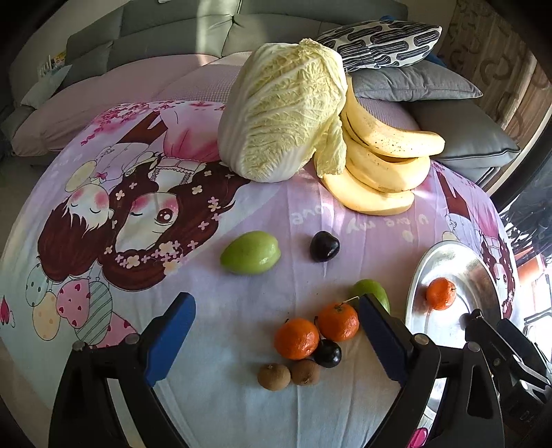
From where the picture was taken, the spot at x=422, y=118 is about 0.403 metres away.
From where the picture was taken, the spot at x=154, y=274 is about 0.185 metres away.
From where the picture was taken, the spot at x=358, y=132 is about 0.193 metres away.
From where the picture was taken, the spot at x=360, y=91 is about 0.399 metres away.
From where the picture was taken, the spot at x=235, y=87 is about 0.150 metres away.
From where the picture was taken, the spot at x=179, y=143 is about 0.275 metres away.
